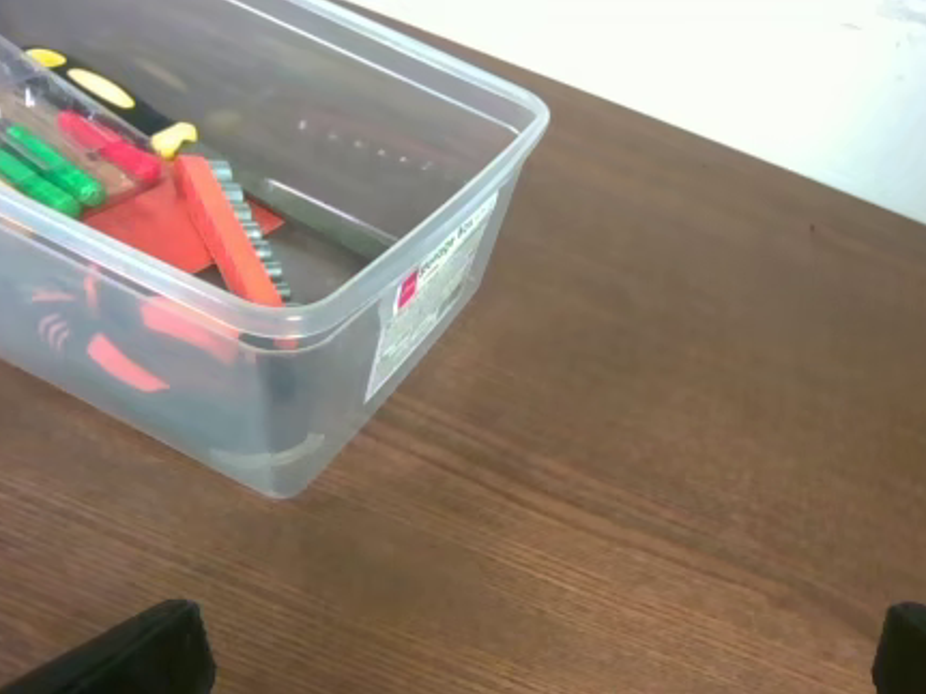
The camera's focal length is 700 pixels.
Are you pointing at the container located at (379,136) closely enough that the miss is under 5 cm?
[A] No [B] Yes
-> A
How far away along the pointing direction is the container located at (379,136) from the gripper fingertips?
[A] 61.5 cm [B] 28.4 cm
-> B
